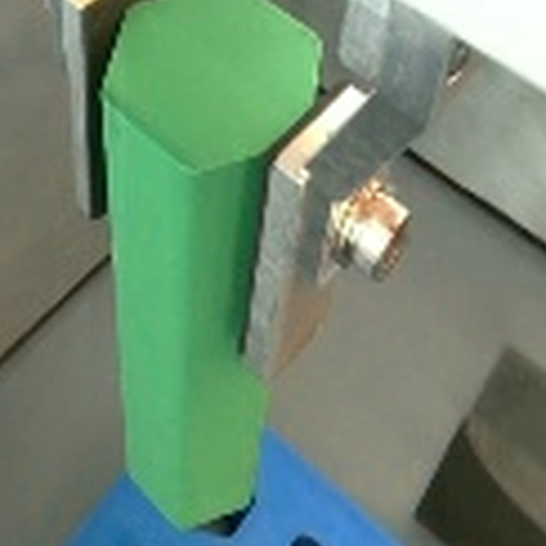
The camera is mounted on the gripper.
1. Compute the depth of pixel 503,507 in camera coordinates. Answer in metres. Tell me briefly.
From the viewpoint of this photo, pixel 503,507 is 0.40 m away.
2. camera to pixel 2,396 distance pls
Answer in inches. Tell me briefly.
The estimated depth of pixel 2,396 from the camera is 17 in.
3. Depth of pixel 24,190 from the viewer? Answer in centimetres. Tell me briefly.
The camera is separated from pixel 24,190 by 46 cm.
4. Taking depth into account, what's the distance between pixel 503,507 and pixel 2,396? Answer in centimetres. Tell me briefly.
The estimated distance from pixel 2,396 to pixel 503,507 is 31 cm.
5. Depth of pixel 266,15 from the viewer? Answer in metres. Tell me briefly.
The camera is separated from pixel 266,15 by 0.14 m.
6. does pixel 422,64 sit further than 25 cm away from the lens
No.
